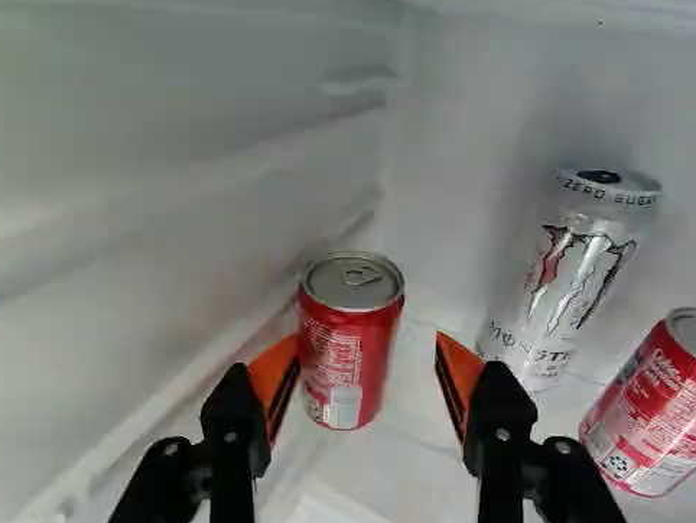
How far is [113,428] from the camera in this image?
12.2cm

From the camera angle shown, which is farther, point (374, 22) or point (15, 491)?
point (374, 22)

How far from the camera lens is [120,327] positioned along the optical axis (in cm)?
11.5

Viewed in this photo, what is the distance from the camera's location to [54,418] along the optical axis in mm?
103

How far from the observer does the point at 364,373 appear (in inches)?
7.19

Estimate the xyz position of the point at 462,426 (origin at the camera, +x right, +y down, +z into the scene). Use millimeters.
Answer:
(49, 70, 140)

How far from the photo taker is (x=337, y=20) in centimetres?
17.4

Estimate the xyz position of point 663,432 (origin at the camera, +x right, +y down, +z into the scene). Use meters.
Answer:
(0.161, 0.087, 0.160)

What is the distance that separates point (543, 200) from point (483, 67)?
0.330 feet

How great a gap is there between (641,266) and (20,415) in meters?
0.33

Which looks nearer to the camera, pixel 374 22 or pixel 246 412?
pixel 246 412

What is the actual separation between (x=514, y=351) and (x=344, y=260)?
13.7 cm

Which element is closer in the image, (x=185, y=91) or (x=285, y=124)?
(x=185, y=91)

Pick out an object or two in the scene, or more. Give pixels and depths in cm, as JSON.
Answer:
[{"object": "red can", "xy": [348, 344], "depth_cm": 16.9}, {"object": "side wall", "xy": [107, 244], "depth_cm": 10.4}, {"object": "silver can", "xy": [568, 279], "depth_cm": 18.8}]

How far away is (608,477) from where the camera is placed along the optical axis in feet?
0.62

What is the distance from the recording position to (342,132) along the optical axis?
20.6 cm

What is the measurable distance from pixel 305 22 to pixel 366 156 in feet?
0.32

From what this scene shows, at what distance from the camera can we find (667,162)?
20.3cm
